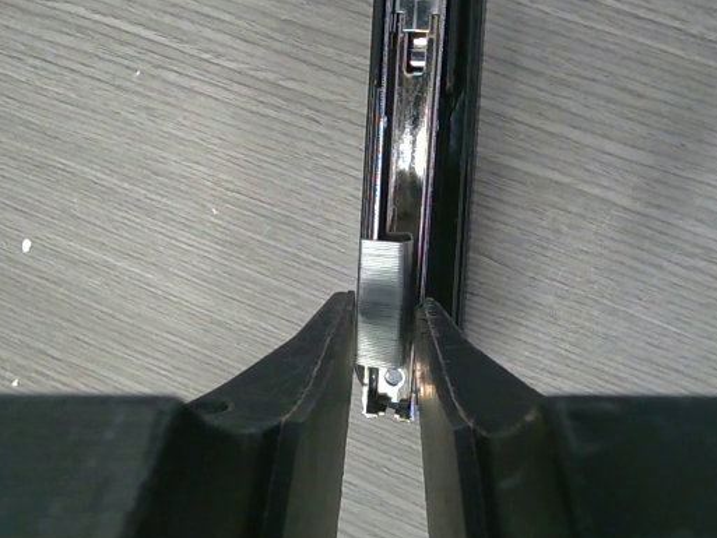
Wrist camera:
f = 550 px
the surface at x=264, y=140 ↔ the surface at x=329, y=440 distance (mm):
114
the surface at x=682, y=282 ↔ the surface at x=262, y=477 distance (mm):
157
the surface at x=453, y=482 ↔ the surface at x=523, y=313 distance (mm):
121
